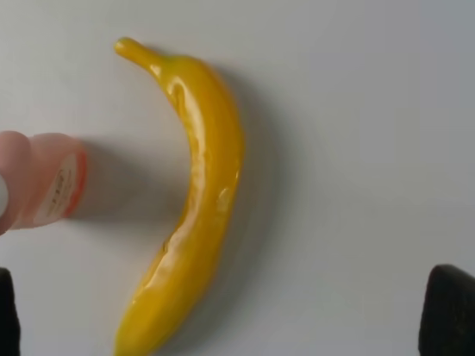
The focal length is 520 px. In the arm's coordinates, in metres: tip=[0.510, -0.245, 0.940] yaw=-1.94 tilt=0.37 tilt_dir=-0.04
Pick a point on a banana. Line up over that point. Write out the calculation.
Banana: at (204, 174)
Where the gripper would land: (234, 186)
Gap right in the picture ≈ -0.018 m
Gap up in the picture ≈ 0.007 m
Picture right, in the arm's axes = (cos(yaw), sin(yaw)) = (cos(-1.94), sin(-1.94)) = (-0.361, -0.933)
Picture up, in the arm's axes = (-sin(yaw), cos(yaw)) = (0.933, -0.361)
Move = gap right × picture right + gap up × picture up = -0.018 × (-0.361, -0.933) + 0.007 × (0.933, -0.361) = (0.013, 0.014) m
Goal = tip + move = (0.510, -0.245) + (0.013, 0.014) = (0.523, -0.231) m
Length of the move = √(0.013² + 0.014²) = 0.019 m
Already lined up (within 0.02 m)? 0.019 < 0.02, so yes
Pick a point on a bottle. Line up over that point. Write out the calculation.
Bottle: at (19, 183)
Where the gripper would land: (234, 186)
Gap right in the picture ≈ -0.099 m
Gap up in the picture ≈ 0.008 m
Picture right, in the arm's axes = (cos(yaw), sin(yaw)) = (cos(-1.94), sin(-1.94)) = (-0.361, -0.933)
Picture up, in the arm's axes = (-sin(yaw), cos(yaw)) = (0.933, -0.361)
Move = gap right × picture right + gap up × picture up = -0.099 × (-0.361, -0.933) + 0.008 × (0.933, -0.361) = (0.043, 0.089) m
Goal = tip + move = (0.510, -0.245) + (0.043, 0.089) = (0.553, -0.156) m
Length of the move = √(0.043² + 0.089²) = 0.099 m
Already lined up (within 0.02 m)? 0.099 ≥ 0.02, so no
